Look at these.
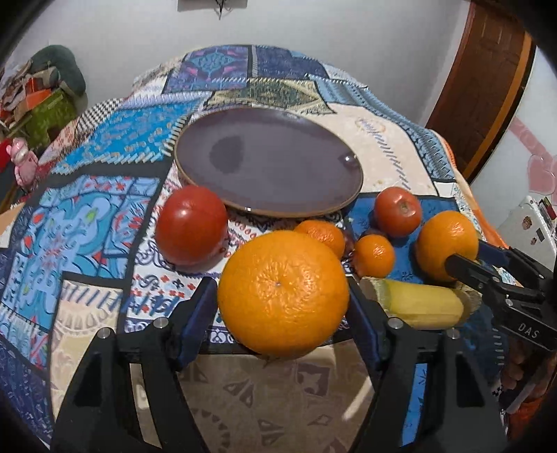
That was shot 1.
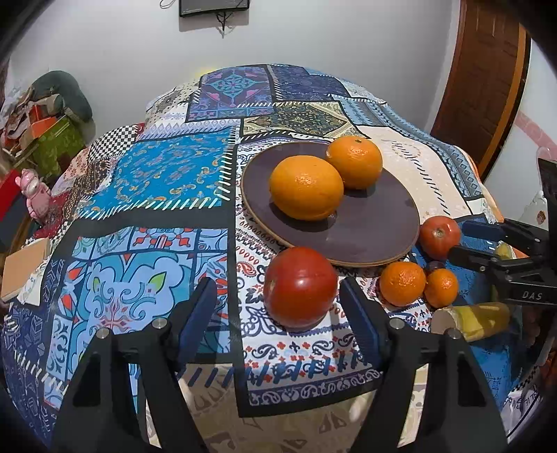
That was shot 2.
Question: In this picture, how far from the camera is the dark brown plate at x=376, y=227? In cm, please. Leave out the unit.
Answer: 19.8

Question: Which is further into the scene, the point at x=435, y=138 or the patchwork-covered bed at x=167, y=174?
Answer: point at x=435, y=138

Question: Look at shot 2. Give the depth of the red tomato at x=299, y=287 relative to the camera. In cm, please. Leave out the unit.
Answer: 11.1

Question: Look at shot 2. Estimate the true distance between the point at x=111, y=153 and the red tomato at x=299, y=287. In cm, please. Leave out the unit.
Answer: 84.6

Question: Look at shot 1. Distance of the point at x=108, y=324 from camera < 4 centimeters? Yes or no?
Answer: no

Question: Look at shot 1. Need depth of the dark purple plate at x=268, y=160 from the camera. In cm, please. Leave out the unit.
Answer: 21.2

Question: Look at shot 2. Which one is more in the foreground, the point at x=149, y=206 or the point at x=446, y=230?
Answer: point at x=446, y=230

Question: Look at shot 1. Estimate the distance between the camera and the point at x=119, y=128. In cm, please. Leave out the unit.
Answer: 23.9

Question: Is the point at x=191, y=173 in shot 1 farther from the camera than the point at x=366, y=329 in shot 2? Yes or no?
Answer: yes

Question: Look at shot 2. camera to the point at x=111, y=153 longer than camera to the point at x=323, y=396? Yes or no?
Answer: yes

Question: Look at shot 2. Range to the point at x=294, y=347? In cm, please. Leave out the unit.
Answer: 11.5

